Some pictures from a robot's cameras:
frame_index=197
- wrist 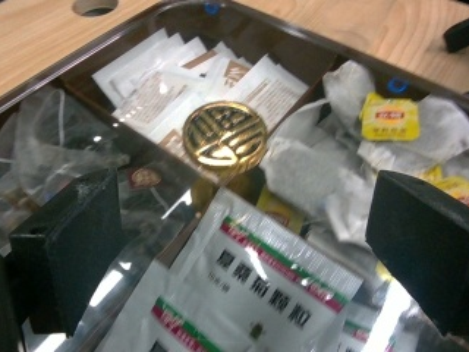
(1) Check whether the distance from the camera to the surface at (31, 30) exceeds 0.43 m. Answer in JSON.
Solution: {"result": false}
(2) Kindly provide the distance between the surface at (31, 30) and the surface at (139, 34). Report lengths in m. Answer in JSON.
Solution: {"result_m": 0.169}
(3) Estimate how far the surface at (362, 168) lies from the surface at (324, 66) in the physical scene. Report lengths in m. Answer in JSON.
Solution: {"result_m": 0.078}
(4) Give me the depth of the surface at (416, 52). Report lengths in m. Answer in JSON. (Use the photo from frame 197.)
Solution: {"result_m": 0.310}
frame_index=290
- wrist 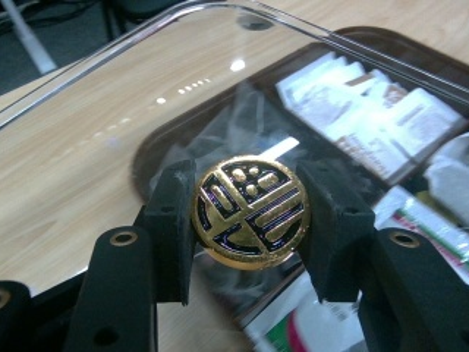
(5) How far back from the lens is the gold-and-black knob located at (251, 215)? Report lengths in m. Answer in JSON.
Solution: {"result_m": 0.092}
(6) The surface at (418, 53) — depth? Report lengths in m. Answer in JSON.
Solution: {"result_m": 0.268}
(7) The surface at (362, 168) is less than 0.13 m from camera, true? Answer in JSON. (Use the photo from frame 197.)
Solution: {"result": false}
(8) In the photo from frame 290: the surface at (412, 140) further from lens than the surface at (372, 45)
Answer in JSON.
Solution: {"result": false}
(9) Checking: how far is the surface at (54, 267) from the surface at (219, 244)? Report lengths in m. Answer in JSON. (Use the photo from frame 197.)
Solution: {"result_m": 0.081}
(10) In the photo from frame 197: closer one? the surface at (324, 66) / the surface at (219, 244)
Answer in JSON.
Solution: {"result": "surface at (219, 244)"}
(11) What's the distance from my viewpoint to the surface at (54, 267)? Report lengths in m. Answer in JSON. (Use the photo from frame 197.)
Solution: {"result_m": 0.063}
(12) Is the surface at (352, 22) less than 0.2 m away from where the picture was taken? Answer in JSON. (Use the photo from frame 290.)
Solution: {"result": false}
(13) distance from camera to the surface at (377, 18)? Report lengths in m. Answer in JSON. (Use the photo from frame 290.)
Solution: {"result_m": 0.403}
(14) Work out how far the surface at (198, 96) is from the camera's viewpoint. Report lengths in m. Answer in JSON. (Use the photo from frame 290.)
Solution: {"result_m": 0.329}
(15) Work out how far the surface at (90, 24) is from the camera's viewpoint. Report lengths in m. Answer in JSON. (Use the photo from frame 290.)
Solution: {"result_m": 1.554}
